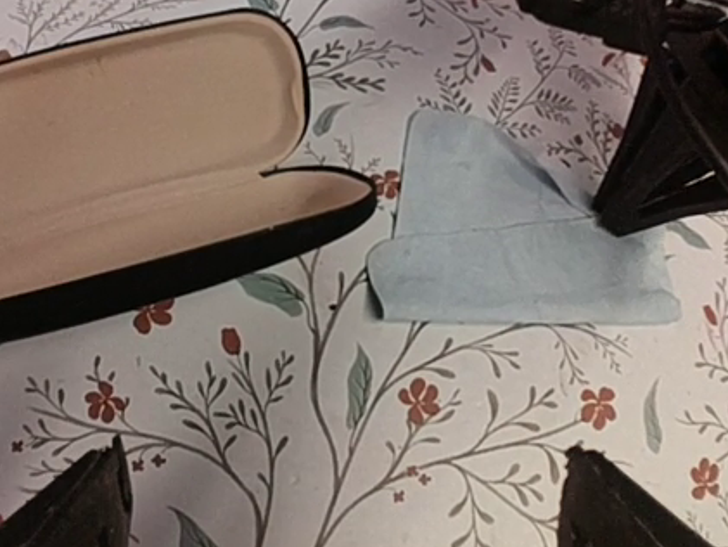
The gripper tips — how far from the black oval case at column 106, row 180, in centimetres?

14.4 centimetres

